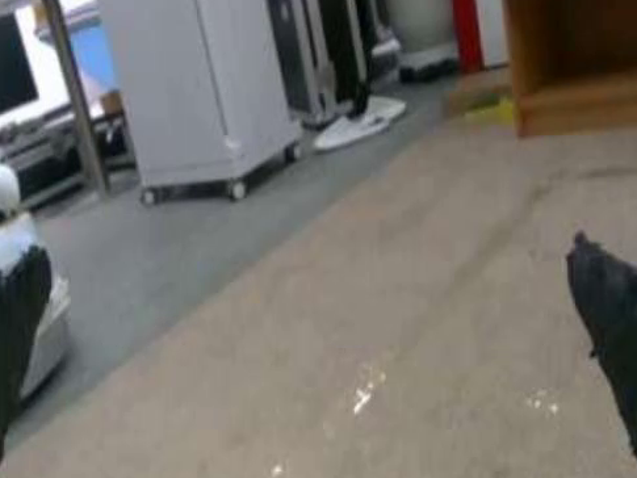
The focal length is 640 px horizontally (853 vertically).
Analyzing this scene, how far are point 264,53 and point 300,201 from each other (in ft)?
1.572

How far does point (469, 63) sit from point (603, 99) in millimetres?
902

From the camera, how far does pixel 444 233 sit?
50.90 inches

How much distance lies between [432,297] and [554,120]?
66.2 cm

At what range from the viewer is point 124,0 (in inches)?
82.62

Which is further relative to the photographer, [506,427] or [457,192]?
[457,192]

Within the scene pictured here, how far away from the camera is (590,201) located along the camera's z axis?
1.214 m

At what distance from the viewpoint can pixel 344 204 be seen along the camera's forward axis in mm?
1635

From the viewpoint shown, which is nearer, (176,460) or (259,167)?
(176,460)

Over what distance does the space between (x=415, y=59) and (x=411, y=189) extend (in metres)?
1.062

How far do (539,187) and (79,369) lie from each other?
3.224 ft

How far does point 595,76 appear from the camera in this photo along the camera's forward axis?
5.168 ft

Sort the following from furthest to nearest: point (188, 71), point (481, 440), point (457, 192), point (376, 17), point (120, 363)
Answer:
point (376, 17), point (188, 71), point (457, 192), point (120, 363), point (481, 440)

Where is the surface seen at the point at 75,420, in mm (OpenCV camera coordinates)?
(-432, 242, 1092)

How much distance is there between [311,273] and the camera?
1.328 meters

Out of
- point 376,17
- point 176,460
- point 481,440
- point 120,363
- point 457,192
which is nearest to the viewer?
point 481,440

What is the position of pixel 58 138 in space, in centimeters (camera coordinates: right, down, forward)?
(-130.1, -37.9, 310.5)

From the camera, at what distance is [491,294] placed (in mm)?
1039

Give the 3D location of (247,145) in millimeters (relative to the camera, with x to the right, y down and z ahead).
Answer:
(-223, -219, 1984)

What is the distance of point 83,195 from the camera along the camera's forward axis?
9.617ft

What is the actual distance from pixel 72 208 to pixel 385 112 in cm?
146.0

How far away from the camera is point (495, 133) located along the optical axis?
174.2 cm

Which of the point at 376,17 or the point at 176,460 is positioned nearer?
the point at 176,460
